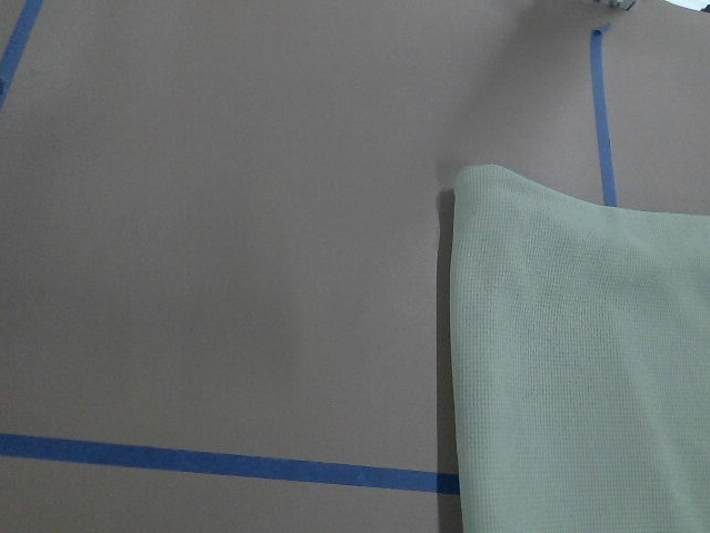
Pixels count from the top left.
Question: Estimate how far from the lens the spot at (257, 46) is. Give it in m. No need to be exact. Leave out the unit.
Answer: 0.35

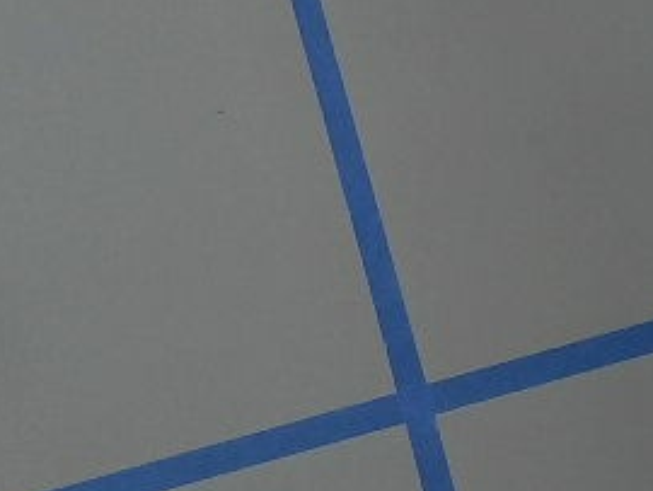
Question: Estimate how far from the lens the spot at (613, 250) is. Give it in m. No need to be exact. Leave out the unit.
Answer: 0.37

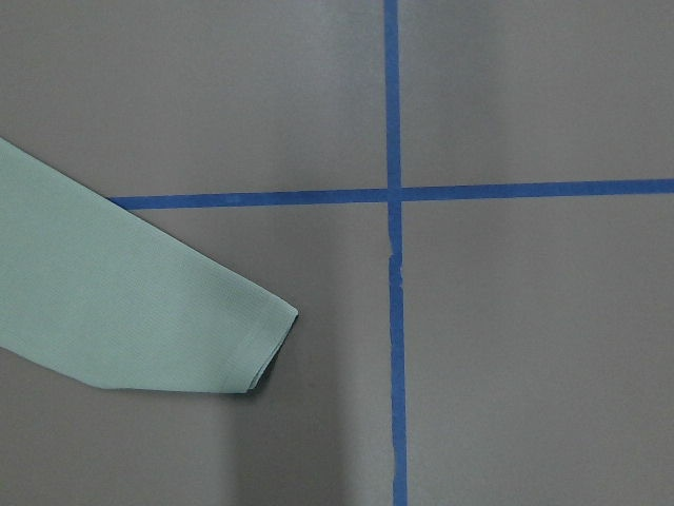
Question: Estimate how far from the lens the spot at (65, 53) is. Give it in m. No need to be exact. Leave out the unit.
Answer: 0.39

